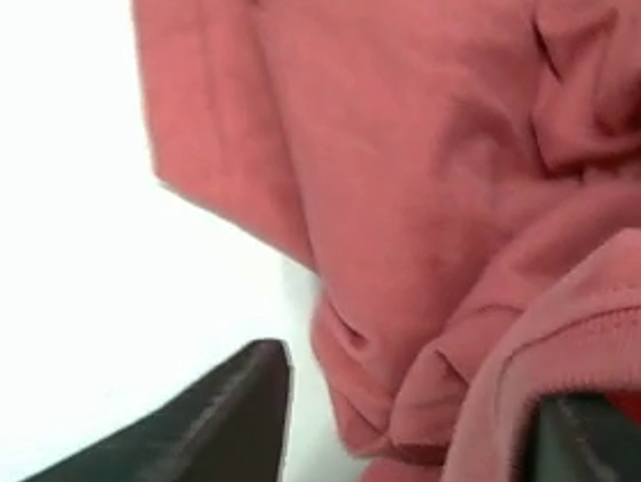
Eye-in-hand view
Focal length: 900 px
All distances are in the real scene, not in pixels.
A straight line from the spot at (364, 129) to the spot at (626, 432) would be 16.9 cm long.
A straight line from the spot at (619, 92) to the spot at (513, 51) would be 3.5 cm long.
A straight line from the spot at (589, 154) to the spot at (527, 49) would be 3.8 cm long.
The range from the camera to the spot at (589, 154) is 26.6 cm.
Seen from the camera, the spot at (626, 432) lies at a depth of 9.8 cm.
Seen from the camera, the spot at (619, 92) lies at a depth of 25.5 cm.
